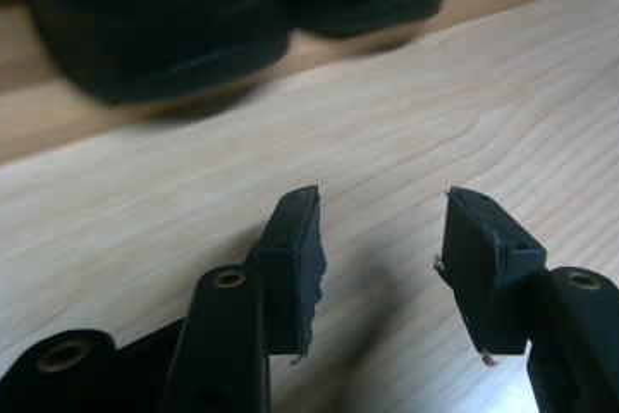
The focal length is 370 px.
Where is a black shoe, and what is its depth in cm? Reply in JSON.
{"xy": [140, 49], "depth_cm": 10.7}
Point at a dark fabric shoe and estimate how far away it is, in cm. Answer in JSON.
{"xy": [332, 18], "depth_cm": 15.5}
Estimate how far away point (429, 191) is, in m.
0.14
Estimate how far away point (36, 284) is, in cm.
10.5
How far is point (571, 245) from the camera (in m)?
0.14
